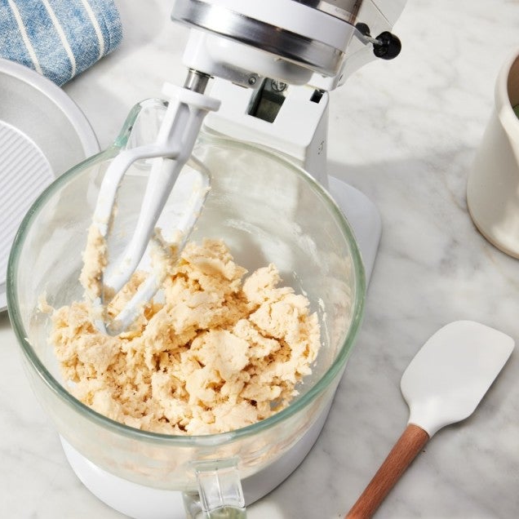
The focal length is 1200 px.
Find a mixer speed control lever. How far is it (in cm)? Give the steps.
Location: (380, 42)
Opposite edges: (356, 28), (399, 52)
Size in pixels = √((399 - 356)² + (52 - 28)²) = 49 px
True size ≈ 3.1 cm
Depth = focal length · true size / size in pixels = 1200 · 3.1 / 49 = 75.9 cm
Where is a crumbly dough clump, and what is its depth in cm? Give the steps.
Location: (192, 348)
Opposite edges: (63, 372), (317, 326)
Size in pixels = √((317 - 63)² + (372 - 326)²) = 258 px
True size ≈ 16.8 cm
Depth = focal length · true size / size in pixels = 1200 · 16.8 / 258 = 78.1 cm
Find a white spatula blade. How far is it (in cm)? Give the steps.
Location: (453, 373)
Opposite edges: (409, 422), (494, 329)
Size in pixels = √((494 - 409)² + (422 - 329)²) = 126 px
True size ≈ 9.1 cm
Depth = focal length · true size / size in pixels = 1200 · 9.1 / 126 = 86.7 cm
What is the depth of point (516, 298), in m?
0.921
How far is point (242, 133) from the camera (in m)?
0.817
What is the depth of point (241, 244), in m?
0.853
